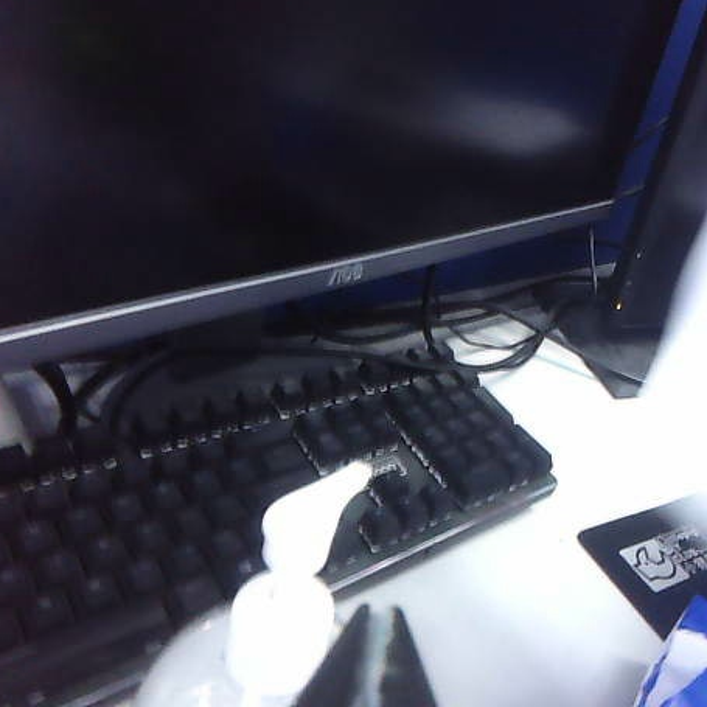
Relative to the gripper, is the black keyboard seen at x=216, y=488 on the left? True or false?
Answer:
True
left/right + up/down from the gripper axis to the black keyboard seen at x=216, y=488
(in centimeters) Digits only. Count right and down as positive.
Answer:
[-11.0, 16.2]
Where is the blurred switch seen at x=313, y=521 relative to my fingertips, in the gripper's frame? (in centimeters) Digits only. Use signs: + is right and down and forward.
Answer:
[-2.9, 6.0, 8.1]
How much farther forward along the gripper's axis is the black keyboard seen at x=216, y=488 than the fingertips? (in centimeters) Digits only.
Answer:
21.0
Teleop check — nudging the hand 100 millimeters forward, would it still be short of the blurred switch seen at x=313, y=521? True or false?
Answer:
False
